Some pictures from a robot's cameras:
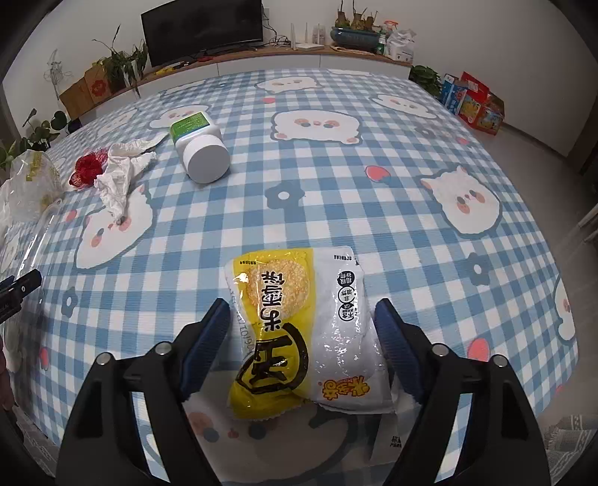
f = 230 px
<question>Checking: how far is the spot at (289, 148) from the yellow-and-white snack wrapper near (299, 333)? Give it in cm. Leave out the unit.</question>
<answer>16.8</answer>
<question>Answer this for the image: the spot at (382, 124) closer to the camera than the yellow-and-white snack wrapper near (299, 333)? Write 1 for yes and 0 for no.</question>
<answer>0</answer>
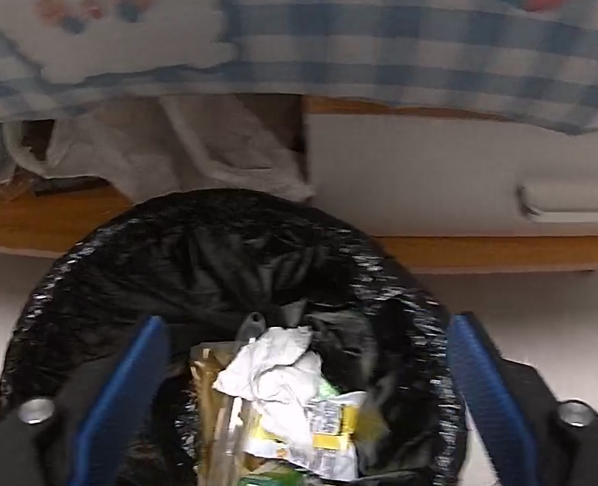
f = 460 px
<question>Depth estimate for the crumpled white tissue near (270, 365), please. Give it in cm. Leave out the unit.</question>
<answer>39.5</answer>
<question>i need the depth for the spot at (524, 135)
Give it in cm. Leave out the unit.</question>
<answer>24.6</answer>
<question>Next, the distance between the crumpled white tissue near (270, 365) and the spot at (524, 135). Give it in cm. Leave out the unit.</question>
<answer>27.9</answer>
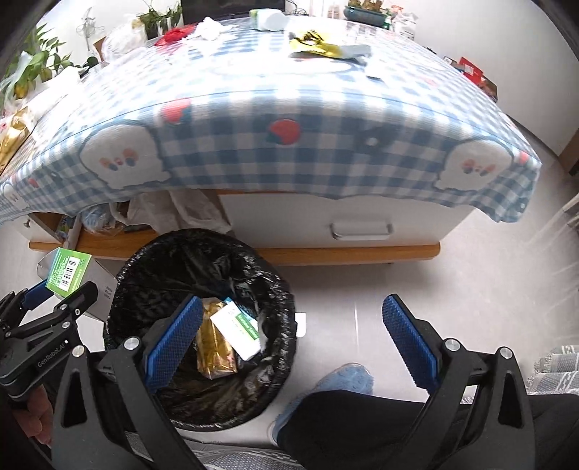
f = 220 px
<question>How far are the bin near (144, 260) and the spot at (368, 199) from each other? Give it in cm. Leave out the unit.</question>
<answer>33.8</answer>
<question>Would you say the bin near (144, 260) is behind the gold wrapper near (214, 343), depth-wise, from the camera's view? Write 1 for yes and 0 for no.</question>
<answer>0</answer>
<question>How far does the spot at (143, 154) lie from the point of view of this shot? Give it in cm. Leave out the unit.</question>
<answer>14.5</answer>
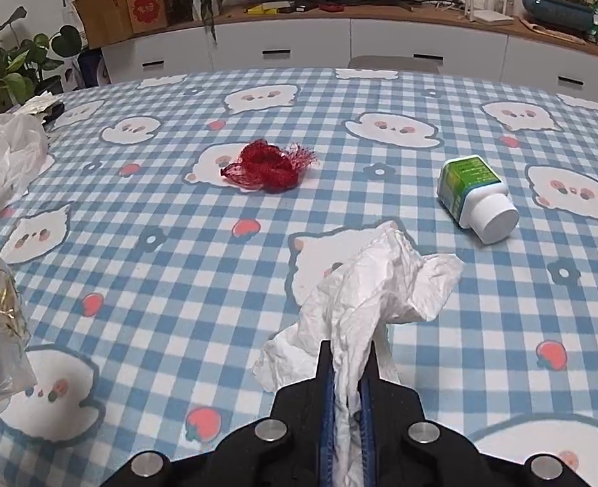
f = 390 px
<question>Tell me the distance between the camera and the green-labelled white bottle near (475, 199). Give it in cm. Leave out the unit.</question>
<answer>27.3</answer>
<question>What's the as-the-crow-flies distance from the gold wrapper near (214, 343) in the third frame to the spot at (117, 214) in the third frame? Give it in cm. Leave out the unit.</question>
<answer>34.0</answer>
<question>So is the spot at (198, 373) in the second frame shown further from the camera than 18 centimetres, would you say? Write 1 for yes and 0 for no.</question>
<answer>1</answer>
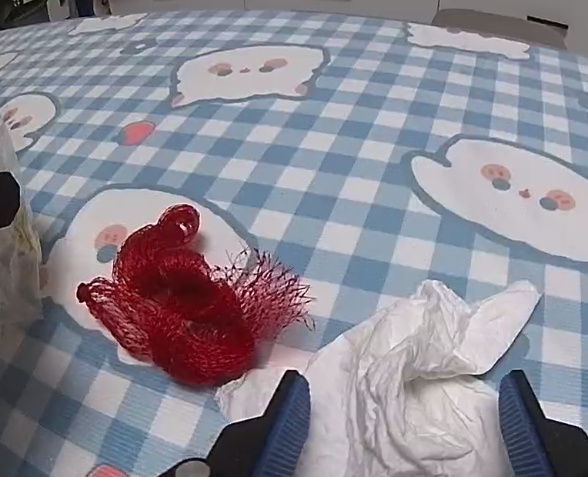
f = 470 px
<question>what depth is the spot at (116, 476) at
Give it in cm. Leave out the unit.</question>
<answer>13.2</answer>
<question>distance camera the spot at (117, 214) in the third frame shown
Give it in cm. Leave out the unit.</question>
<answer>35.0</answer>
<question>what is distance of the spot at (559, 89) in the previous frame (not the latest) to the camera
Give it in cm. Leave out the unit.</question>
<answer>119.3</answer>
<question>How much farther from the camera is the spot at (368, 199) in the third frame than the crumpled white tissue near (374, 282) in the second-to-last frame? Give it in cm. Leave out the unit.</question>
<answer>16.0</answer>
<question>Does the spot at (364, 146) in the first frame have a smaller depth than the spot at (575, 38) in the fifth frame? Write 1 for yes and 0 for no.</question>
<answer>1</answer>
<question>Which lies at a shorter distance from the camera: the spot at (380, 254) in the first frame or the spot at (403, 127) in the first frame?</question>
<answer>spot at (380, 254) in the first frame</answer>
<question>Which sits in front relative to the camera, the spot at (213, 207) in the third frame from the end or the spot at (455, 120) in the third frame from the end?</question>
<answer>spot at (455, 120) in the third frame from the end</answer>
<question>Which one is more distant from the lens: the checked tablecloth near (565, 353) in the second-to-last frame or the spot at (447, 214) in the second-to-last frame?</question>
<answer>spot at (447, 214) in the second-to-last frame</answer>
